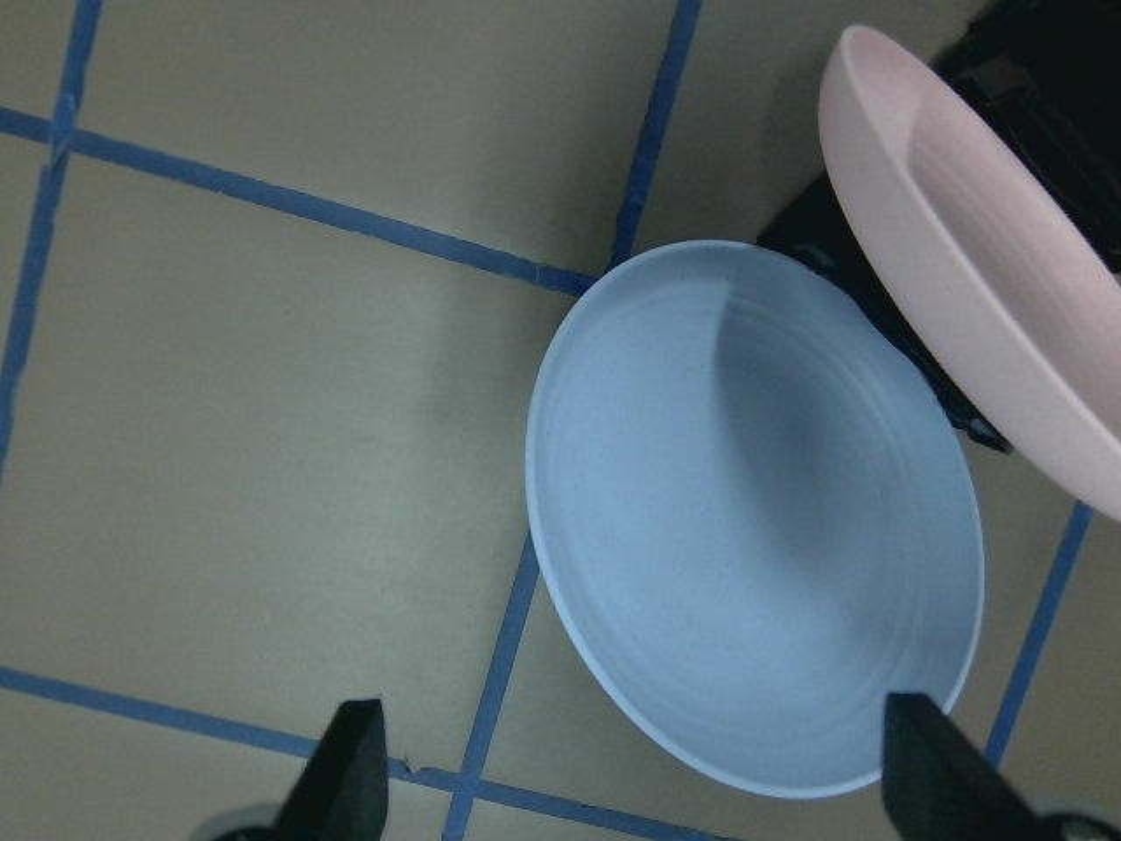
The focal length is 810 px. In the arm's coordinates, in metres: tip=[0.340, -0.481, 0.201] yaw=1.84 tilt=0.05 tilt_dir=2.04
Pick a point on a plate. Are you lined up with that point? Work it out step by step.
Plate: at (748, 491)
Going straight down, the gripper lands at: (582, 541)
Offset right in the image ≈ 0.072 m
Offset up in the image ≈ 0.009 m
Image right, in the arm's axes = (cos(yaw), sin(yaw)) = (cos(1.84), sin(1.84)) = (-0.266, 0.964)
Image up, in the arm's axes = (-sin(yaw), cos(yaw)) = (-0.964, -0.266)
Move = offset right · image right + offset up · image up = 0.072 · (-0.266, 0.964) + 0.009 · (-0.964, -0.266) = (-0.028, 0.067) m
Goal = tip + move = (0.340, -0.481) + (-0.028, 0.067) = (0.312, -0.414) m
Length of the move = √((-0.028)² + 0.067²) = 0.073 m
Lined up (within 0.02 m)? 0.073 ≥ 0.02, so no
